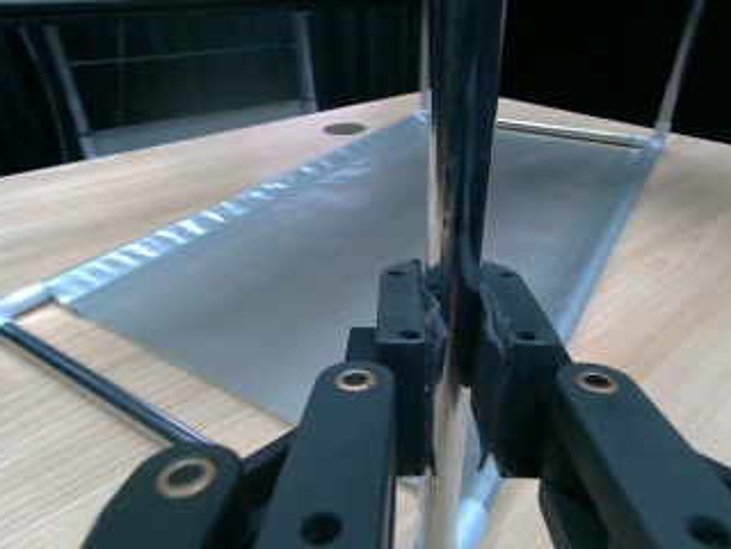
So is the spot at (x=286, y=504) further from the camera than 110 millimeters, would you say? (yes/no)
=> No.
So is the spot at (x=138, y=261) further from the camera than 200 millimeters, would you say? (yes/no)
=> Yes.
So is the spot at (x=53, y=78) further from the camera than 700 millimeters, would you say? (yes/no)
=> Yes.
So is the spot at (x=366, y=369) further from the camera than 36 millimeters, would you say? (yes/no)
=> Yes.
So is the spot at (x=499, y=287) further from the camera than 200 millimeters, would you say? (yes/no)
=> No.
